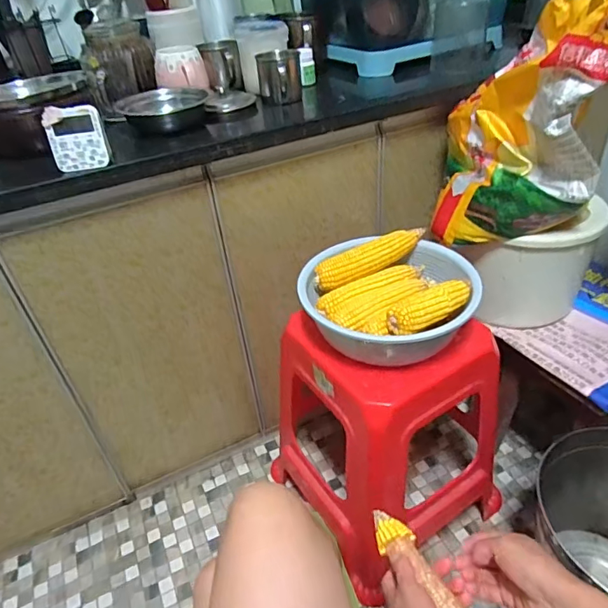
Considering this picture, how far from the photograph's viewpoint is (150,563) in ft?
3.379

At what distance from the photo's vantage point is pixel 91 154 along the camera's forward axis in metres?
0.684

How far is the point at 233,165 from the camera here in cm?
81.3

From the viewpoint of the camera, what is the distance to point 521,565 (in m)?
0.458

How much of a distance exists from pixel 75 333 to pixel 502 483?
97.3 cm

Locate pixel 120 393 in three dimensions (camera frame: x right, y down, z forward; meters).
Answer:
(-0.367, 0.180, 0.956)

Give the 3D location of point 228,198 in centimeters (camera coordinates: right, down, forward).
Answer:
(-13.4, -18.5, 84.1)

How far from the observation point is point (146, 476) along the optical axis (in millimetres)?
1134

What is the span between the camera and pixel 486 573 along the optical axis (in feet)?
1.685

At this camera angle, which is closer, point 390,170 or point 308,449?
point 390,170

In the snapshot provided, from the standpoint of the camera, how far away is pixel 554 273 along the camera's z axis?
0.892m

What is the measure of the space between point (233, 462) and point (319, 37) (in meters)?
1.039

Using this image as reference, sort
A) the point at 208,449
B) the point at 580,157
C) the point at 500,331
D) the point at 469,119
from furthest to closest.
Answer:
1. the point at 208,449
2. the point at 500,331
3. the point at 469,119
4. the point at 580,157

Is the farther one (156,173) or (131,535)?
(131,535)

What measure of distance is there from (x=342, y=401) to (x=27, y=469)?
68.2cm

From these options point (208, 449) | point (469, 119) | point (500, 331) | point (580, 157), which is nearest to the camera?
point (580, 157)

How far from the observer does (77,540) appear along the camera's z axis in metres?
1.062

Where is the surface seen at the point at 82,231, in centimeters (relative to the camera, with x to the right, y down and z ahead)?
(-35.0, -11.4, 75.5)

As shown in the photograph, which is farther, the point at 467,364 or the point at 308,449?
the point at 308,449

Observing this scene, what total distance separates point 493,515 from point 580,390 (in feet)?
1.294

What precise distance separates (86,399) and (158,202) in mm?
411

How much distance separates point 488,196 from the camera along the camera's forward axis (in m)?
0.808

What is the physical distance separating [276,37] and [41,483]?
102.4 cm
